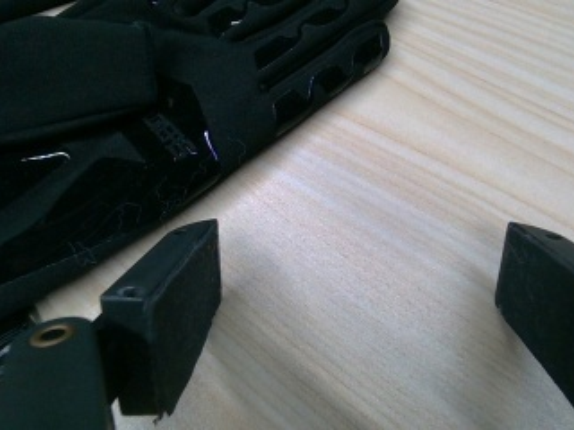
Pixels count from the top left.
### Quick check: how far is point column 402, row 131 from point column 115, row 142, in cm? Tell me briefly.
The estimated distance from point column 115, row 142 to point column 402, row 131 is 9.4 centimetres.

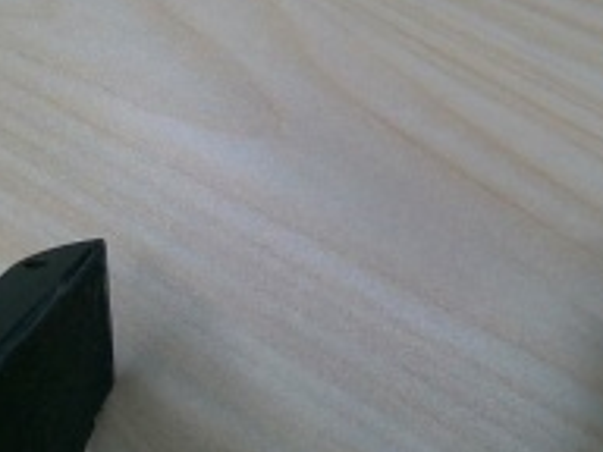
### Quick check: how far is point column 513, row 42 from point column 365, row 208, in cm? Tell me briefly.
The estimated distance from point column 365, row 208 to point column 513, row 42 is 5.0 centimetres.

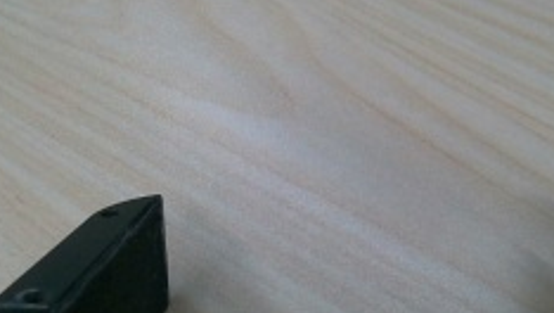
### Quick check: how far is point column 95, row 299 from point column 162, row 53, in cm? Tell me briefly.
The estimated distance from point column 162, row 53 to point column 95, row 299 is 8.7 centimetres.

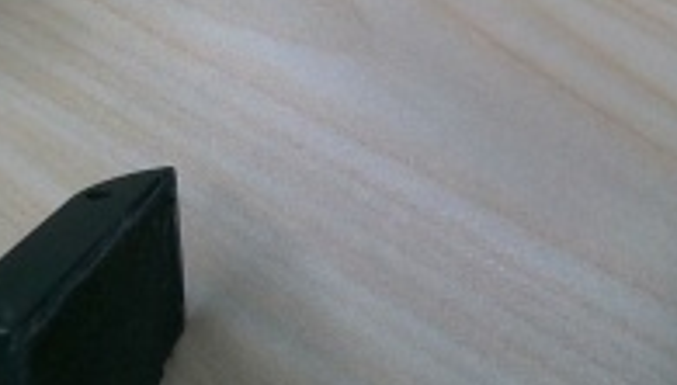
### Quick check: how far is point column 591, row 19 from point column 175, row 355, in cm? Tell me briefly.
The estimated distance from point column 175, row 355 to point column 591, row 19 is 8.5 centimetres.

